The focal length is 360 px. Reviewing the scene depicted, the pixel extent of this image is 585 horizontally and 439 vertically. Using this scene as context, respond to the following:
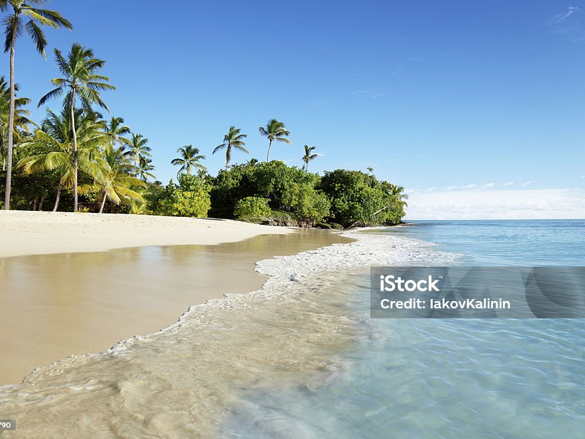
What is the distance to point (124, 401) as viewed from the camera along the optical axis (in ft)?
8.69

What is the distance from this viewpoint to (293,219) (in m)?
39.2

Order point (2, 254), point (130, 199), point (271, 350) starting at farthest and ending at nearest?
point (130, 199) > point (2, 254) > point (271, 350)

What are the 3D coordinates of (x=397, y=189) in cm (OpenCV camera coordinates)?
(2113, -591, 7114)

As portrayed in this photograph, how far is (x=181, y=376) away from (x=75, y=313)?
237cm

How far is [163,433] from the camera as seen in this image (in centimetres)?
231

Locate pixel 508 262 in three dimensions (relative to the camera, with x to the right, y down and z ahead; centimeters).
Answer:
(699, 140, 1131)

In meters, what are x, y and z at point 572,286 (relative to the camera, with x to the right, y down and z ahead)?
(6.06, 1.45, 7.52)

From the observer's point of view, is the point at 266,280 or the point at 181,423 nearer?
the point at 181,423

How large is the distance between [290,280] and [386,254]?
6.53 metres

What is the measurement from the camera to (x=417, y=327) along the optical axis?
461 centimetres

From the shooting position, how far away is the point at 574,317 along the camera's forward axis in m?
5.16

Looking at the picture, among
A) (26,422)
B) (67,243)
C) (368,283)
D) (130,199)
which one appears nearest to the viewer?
(26,422)

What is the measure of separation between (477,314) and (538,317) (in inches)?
33.0

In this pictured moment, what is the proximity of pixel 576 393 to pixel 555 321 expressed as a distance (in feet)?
7.68

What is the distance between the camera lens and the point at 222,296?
5995mm

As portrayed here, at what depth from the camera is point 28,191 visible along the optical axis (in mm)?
29724

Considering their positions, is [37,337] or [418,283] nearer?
[37,337]

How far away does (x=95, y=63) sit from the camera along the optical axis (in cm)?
2873

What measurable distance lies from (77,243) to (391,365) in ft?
40.2

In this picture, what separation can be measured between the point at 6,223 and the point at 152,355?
1619 centimetres

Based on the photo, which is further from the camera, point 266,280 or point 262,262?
point 262,262

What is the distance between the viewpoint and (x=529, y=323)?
4829 millimetres
